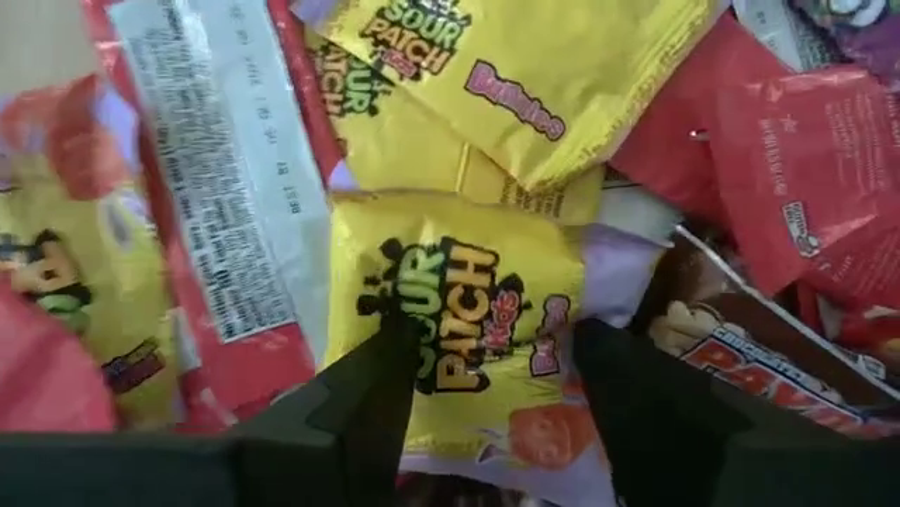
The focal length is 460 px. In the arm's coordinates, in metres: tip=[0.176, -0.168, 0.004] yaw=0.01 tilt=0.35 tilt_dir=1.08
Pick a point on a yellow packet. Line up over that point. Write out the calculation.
Yellow packet: pixel (471, 324)
Spot straight below the gripper: (495, 337)
Offset right in the image ≈ -0.008 m
Offset up in the image ≈ 0.005 m
Image right, in the arm's axes = (cos(yaw), sin(yaw)) = (cos(0.01), sin(0.01)) = (1.000, 0.010)
Image up, in the arm's axes = (-sin(yaw), cos(yaw)) = (-0.010, 1.000)
Move = offset right * image right + offset up * image up = -0.008 * (1.000, 0.010) + 0.005 * (-0.010, 1.000) = (-0.008, 0.005) m
Target = tip + move = (0.176, -0.168) + (-0.008, 0.005) = (0.168, -0.163) m
Length of the move = sqrt((-0.008)^2 + 0.005^2) = 0.009 m
Lined up already (within 0.02 m)? 0.009 < 0.02, so yes
